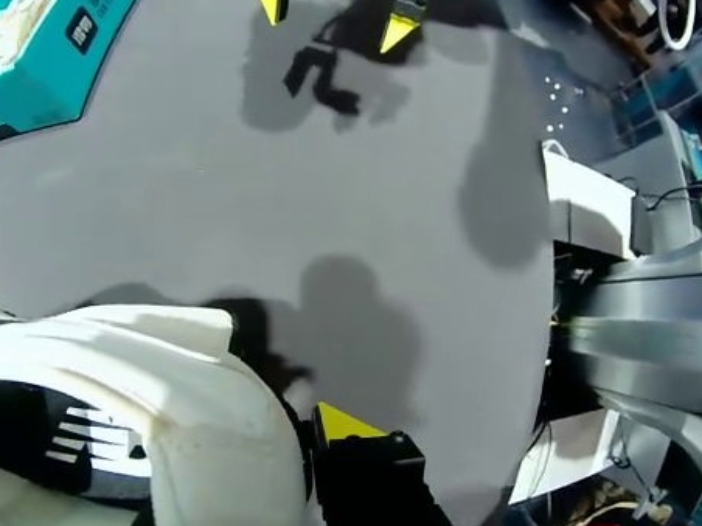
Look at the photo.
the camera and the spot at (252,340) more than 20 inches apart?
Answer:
no
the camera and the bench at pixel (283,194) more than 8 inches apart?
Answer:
yes
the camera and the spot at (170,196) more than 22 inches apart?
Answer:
no
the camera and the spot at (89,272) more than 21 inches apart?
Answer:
no
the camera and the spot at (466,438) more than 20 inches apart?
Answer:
no
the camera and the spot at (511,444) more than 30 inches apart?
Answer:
no
